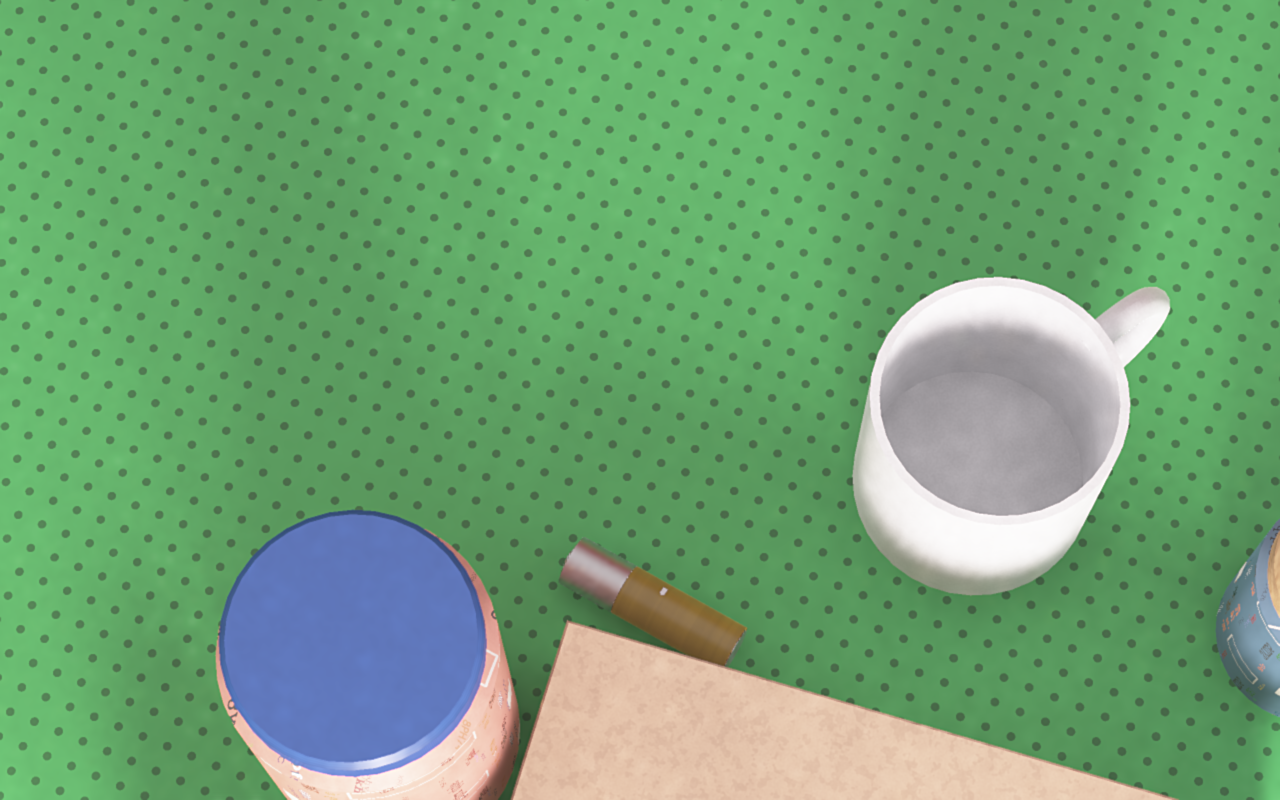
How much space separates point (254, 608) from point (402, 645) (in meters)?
0.04

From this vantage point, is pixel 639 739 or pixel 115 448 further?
pixel 115 448

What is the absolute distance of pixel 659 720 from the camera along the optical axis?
3.119ft

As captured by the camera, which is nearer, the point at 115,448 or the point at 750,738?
the point at 750,738

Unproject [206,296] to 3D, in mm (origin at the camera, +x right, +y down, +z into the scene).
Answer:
(-155, -37, 1066)

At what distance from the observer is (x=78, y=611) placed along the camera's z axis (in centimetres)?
103.2

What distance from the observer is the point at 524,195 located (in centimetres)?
107.7

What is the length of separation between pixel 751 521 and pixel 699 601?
0.04m

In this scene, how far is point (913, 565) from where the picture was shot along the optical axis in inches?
40.05

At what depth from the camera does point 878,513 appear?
100.3cm

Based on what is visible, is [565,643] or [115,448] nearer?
[565,643]

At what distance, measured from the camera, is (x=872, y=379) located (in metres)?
0.95

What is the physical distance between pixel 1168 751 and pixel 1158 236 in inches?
7.37

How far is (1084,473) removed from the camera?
103.4 cm

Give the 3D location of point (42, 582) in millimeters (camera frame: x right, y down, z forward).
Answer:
(-208, 64, 1036)

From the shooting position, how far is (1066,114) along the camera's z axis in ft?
3.56

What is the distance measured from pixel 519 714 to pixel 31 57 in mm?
306
